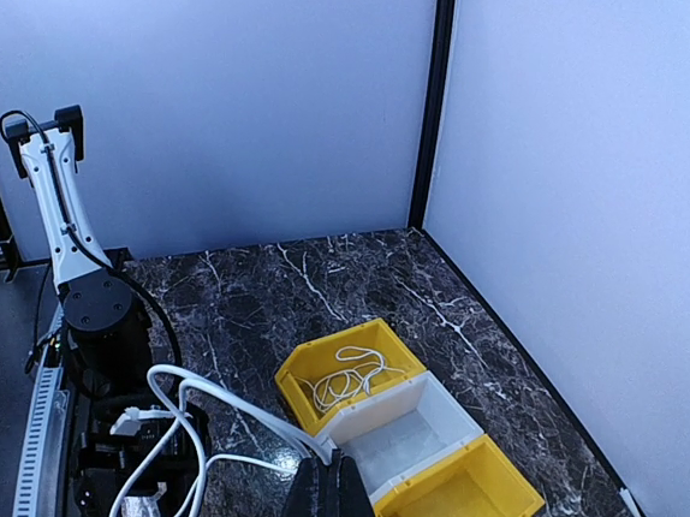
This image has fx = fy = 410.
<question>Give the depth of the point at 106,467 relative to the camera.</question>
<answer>Roughly 23.2 cm.</answer>
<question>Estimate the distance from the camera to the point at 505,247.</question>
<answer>It's about 75.6 cm away.</answer>
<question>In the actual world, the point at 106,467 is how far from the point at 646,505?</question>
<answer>Somewhere around 69.1 cm.</answer>
